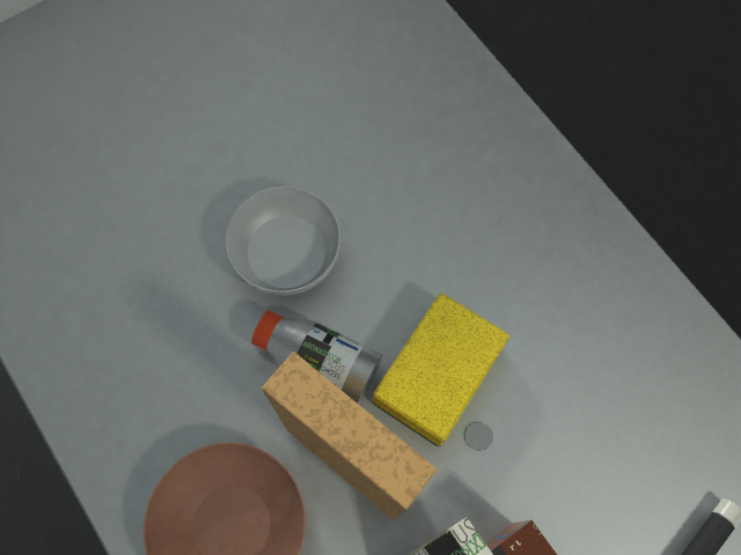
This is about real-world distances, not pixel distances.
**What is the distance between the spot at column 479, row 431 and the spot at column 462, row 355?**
approx. 65 mm

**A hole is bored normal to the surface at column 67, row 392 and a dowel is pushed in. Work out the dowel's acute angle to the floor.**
approx. 90°

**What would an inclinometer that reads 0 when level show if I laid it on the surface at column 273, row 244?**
approx. 0°

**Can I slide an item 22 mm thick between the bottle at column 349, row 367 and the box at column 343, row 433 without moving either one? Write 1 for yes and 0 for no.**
0

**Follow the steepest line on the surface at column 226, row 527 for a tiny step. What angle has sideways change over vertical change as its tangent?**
approx. 90°

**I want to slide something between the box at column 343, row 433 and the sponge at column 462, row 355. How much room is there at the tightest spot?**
approx. 30 mm

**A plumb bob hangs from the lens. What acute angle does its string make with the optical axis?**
approx. 19°

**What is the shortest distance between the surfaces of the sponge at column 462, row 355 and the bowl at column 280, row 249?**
approx. 82 mm

